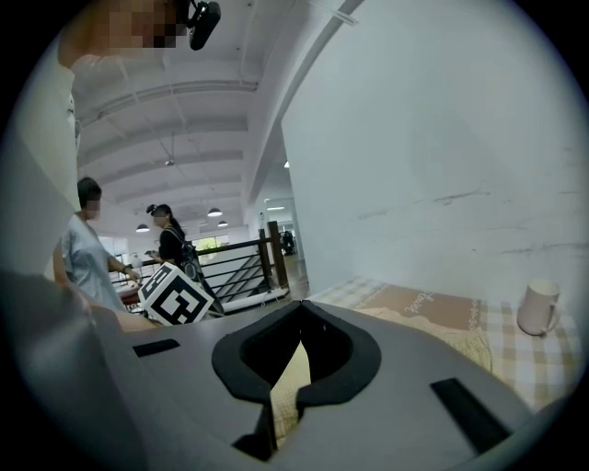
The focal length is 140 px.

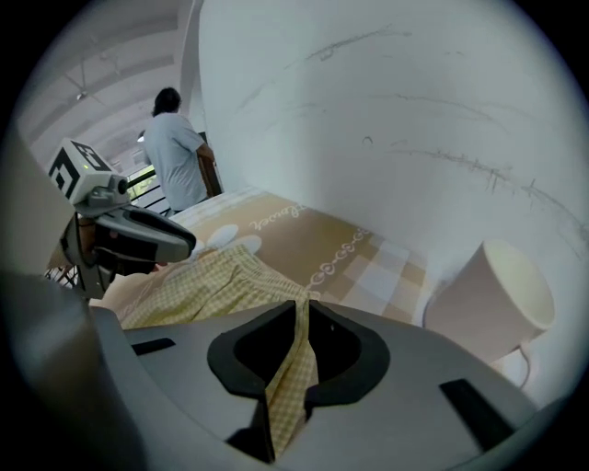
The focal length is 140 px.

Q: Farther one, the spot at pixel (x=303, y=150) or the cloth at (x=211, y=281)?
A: The spot at pixel (x=303, y=150)
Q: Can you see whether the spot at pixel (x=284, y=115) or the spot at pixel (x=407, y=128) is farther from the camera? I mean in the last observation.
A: The spot at pixel (x=284, y=115)
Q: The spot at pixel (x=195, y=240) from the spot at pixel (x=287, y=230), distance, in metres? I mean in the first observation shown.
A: 3.68m
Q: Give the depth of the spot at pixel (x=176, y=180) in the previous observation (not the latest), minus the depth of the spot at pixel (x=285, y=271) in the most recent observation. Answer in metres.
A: 3.29m
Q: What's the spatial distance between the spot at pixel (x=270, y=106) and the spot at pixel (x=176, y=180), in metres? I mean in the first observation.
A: 4.41m
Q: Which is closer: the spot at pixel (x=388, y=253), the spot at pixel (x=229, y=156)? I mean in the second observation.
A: The spot at pixel (x=388, y=253)
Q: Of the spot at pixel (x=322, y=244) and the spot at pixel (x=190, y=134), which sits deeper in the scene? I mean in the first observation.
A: The spot at pixel (x=190, y=134)
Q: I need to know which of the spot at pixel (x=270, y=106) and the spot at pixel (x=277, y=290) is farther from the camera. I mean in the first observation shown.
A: The spot at pixel (x=277, y=290)
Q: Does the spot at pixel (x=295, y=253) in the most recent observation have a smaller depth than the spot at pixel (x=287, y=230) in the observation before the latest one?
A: Yep
